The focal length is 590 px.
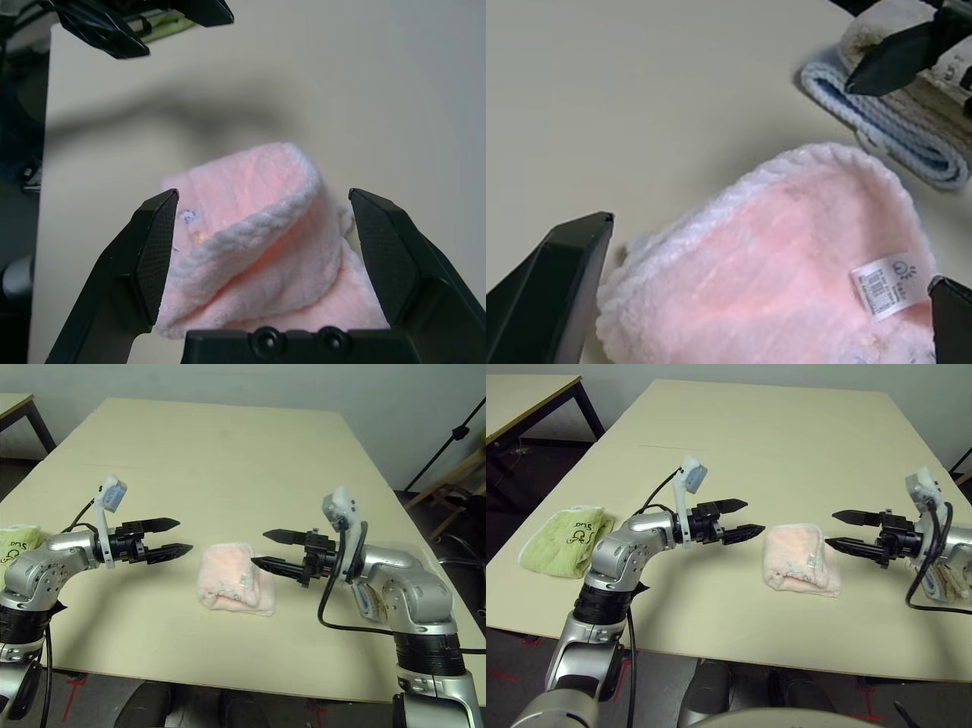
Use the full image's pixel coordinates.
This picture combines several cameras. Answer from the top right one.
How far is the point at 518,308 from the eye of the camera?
86 millimetres

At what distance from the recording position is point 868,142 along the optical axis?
0.402 metres

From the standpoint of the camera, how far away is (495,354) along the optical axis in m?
0.077

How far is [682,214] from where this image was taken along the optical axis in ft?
0.965

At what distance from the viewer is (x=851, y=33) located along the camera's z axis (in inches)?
15.81

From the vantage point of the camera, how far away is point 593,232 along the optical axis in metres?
0.110

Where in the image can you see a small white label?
(886,290)

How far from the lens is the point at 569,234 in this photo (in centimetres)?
10.9
